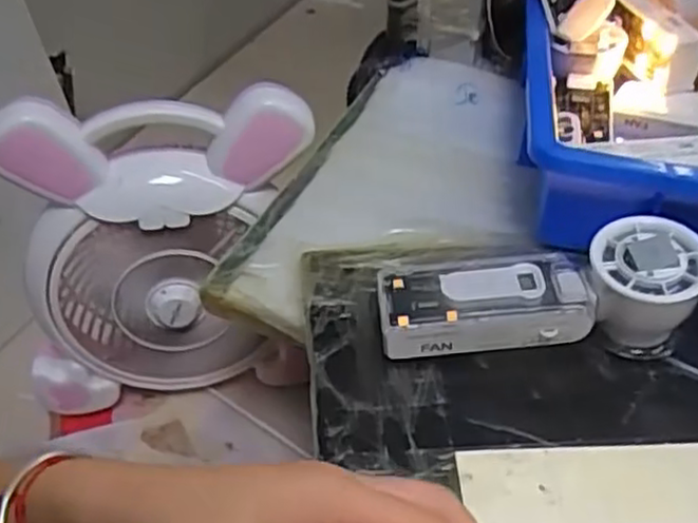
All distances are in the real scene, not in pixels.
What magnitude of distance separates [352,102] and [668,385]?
1.149 ft

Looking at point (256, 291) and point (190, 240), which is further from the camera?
point (190, 240)

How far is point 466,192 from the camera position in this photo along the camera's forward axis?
511 mm

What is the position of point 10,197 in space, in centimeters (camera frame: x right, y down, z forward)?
(-56.9, -10.8, 127.7)

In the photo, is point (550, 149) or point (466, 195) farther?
point (466, 195)

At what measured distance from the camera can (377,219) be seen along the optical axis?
0.487 m

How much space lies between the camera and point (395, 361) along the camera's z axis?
388 mm

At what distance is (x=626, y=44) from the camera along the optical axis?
570mm

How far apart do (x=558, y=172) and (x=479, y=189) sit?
0.100m

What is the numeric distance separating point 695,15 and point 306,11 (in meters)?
2.272

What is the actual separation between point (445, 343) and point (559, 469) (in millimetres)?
81

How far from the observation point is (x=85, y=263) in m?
0.600

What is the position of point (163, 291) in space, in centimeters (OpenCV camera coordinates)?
(-14.3, 2.3, 58.1)

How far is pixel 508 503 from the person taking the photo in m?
0.336

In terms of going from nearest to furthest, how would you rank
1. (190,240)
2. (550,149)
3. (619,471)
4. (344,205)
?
(619,471) → (550,149) → (344,205) → (190,240)

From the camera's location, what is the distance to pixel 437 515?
26.8cm

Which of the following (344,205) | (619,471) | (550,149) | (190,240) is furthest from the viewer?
(190,240)

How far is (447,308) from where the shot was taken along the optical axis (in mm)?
379

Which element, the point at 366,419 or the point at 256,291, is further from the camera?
the point at 256,291

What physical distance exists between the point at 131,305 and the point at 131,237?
2.42 inches

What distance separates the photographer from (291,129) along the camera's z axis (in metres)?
0.548

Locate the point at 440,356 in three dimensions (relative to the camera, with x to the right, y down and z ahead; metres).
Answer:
(0.048, 0.050, 0.391)

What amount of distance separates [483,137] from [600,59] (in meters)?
0.102
